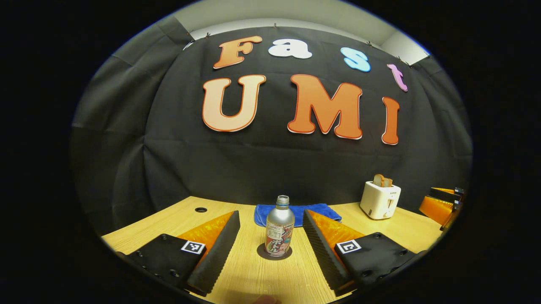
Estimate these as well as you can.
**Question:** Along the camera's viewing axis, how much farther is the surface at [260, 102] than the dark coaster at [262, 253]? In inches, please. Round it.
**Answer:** 12

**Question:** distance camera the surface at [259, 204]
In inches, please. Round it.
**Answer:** 22

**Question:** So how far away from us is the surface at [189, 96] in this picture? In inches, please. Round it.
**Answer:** 22

